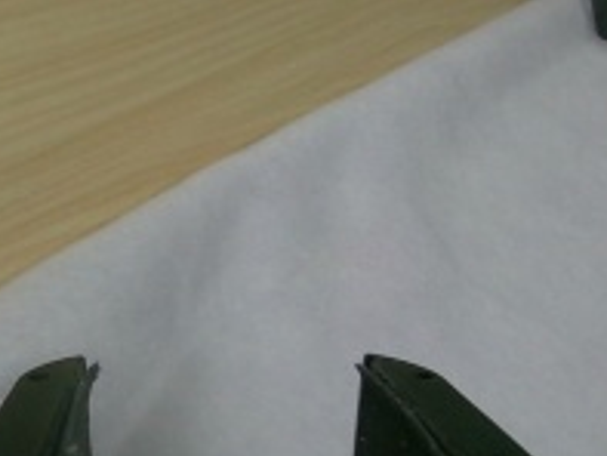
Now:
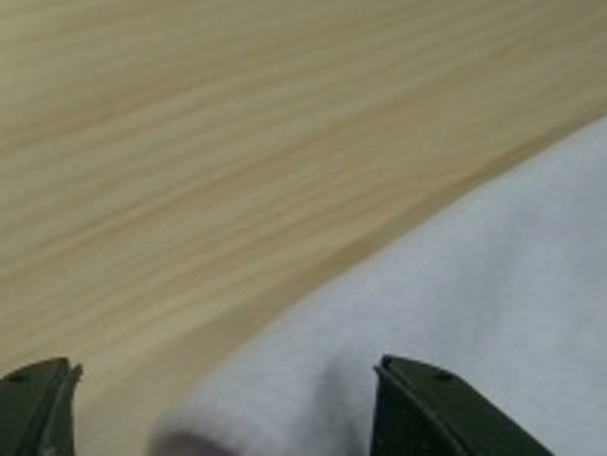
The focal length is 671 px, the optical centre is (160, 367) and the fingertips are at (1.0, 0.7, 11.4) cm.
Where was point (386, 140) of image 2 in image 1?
[147, 134]
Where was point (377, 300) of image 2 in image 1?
[106, 258]
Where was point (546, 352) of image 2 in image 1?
[262, 295]
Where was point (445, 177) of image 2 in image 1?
[197, 161]
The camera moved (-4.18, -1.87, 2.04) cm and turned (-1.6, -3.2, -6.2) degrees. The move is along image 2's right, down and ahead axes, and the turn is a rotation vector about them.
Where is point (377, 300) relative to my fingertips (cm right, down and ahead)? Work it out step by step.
Same point in image 1: (106, 258)
Lens distortion: small
Without the rotation = (106, 258) rotated by (1.6, 3.2, 6.2) degrees = (156, 236)
Parallax in x = 156 - 377 = -221 px
Pixels from centre = 156 - 160 = -4 px
Depth = (focal length × move right - pixels from centre × move ahead) / parallax = (671 × (-4.18) - (-4) × 2.04) / (-221) = (-2804.78 - (-8.16)) / (-221) = -2796.62 / (-221) = 12.7 cm
Right of the camera = (x - centre x) × depth / focal length = (377 - 160) × 12.7 / 671 = 4.1 cm
Down from the camera = (y - centre y) × depth / focal length = (300 - 367) × 12.7 / 671 = -1.3 cm
From the fingertips = (right, down, depth) - fingertips = (4.1, -1.3, 12.7) - (1.0, 0.7, 11.4) = (3.1, -2.0, 1.3) cm
Would closing now pinch that exact spot? no
